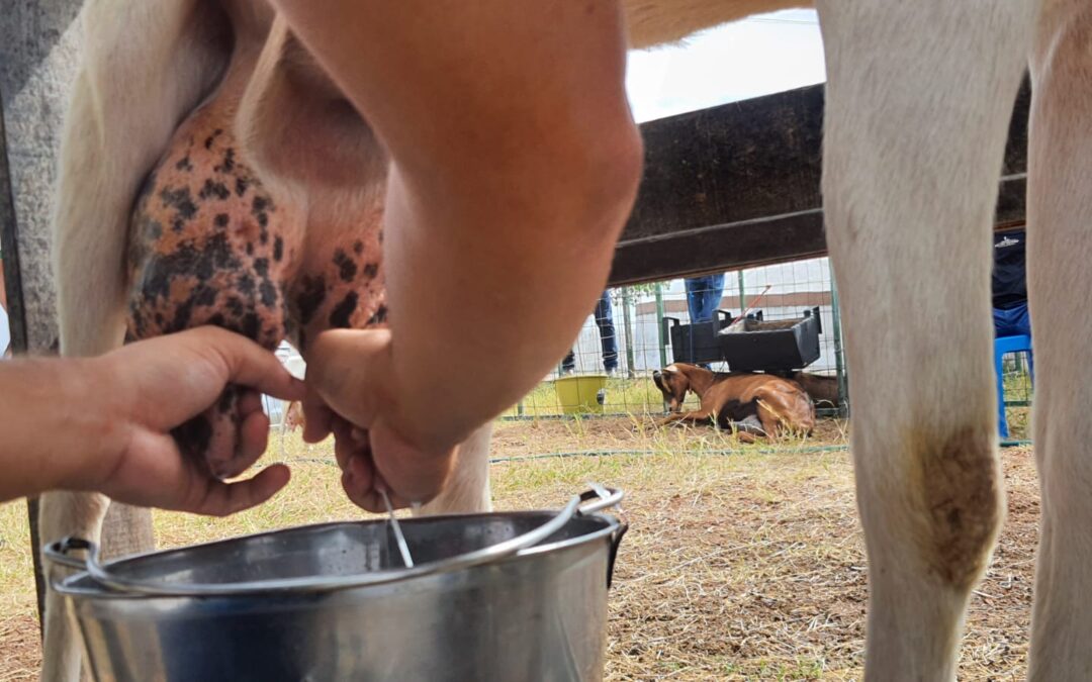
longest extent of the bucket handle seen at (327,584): 29 centimeters
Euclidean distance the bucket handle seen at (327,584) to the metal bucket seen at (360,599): 2 centimeters
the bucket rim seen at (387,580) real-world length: 31 centimeters
